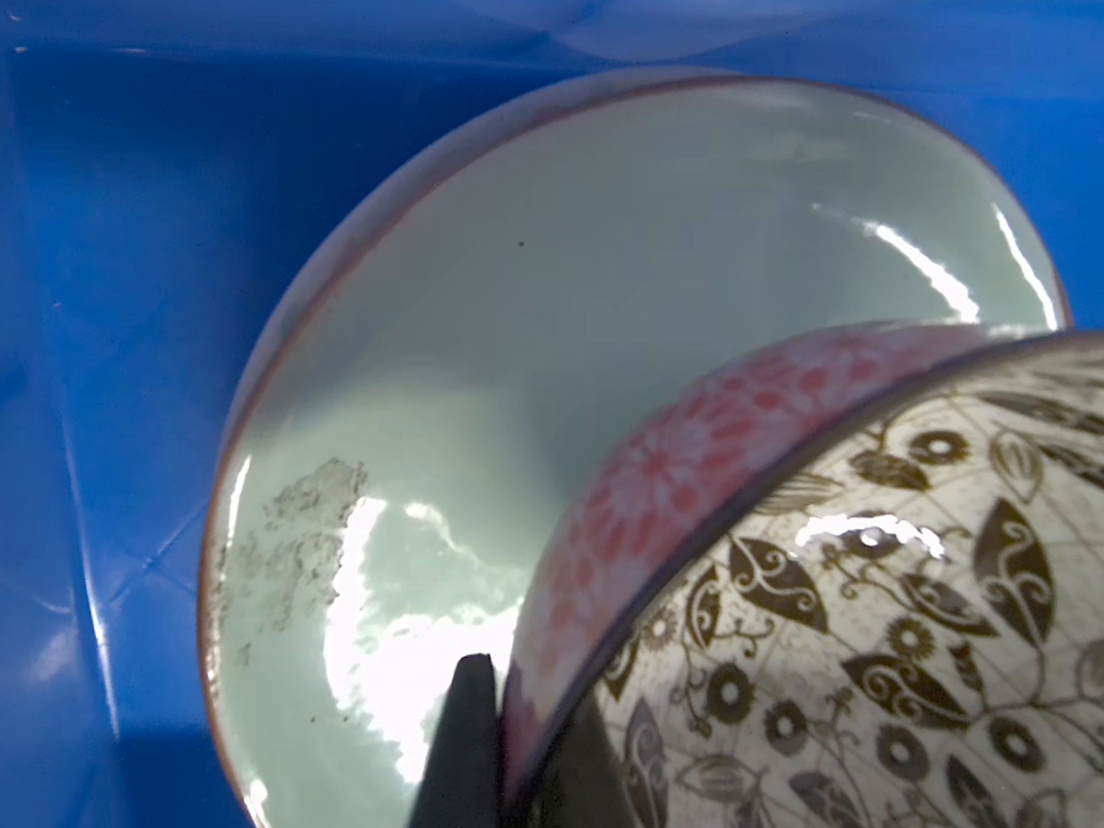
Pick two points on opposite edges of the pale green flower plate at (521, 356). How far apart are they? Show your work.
Physical span ≈ 16.2 cm
Opposite edges: (205, 685), (898, 110)
Apparent span = √((898 - 205)² + (685 - 110)²) = 900 px
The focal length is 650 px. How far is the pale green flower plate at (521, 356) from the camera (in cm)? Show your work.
Depth = focal length × physical span / apparent span = 650 × 16.2 / 900 = 11.7 cm
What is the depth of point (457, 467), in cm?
13.3
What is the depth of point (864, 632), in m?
0.13
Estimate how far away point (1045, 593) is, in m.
0.11
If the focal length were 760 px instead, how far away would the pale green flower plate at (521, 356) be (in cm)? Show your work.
Depth = focal length × physical span / apparent span = 760 × 16.2 / 900 = 13.7 cm
